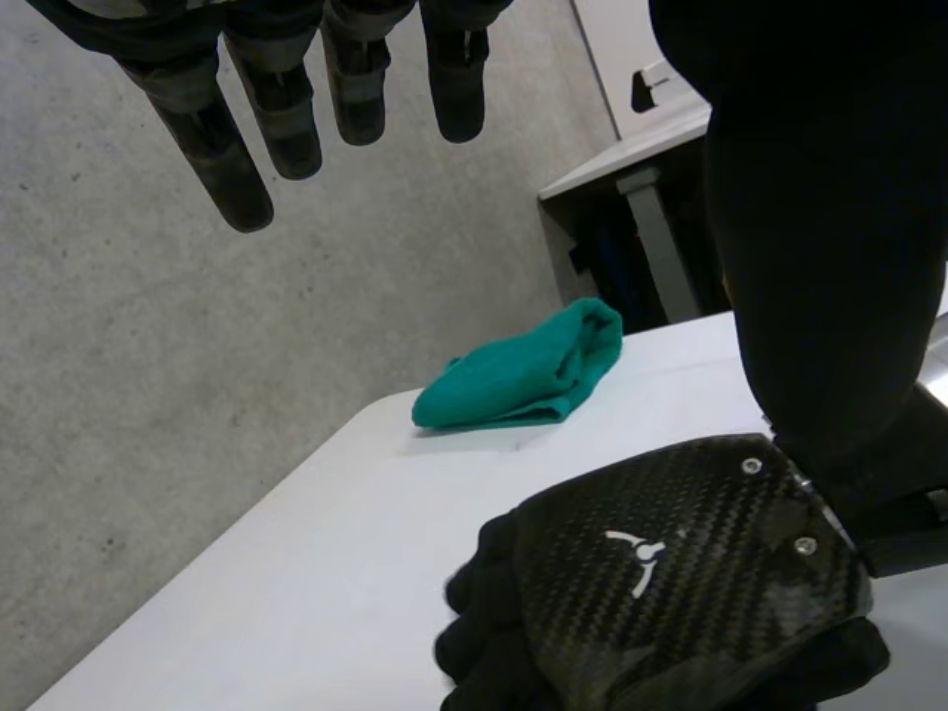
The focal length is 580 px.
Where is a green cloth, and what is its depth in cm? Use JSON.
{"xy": [519, 376], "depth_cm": 60.9}
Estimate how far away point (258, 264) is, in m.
0.84
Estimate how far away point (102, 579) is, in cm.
60.0
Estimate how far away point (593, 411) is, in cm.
58.1
